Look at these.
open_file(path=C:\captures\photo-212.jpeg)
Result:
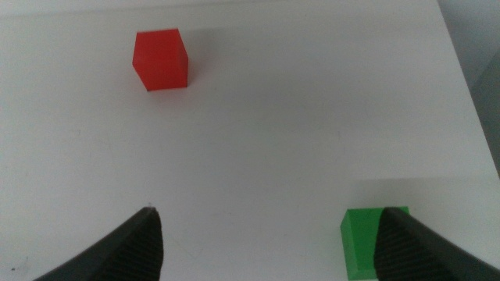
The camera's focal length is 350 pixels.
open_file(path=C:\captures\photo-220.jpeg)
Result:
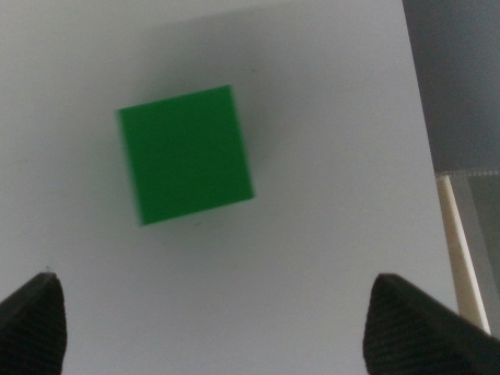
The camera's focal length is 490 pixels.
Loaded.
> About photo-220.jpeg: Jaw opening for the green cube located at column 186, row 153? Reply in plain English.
I'd put it at 4.9 centimeters.
